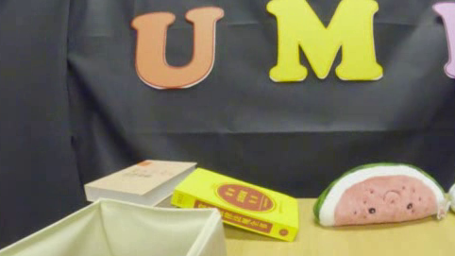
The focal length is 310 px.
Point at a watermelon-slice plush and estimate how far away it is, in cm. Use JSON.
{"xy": [385, 193], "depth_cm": 61.3}
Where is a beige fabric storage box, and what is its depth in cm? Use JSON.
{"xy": [112, 230], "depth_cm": 38.5}
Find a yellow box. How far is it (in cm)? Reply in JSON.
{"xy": [260, 210], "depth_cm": 60.2}
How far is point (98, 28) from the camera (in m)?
0.908
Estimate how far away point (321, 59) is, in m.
0.913
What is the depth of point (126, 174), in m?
0.693
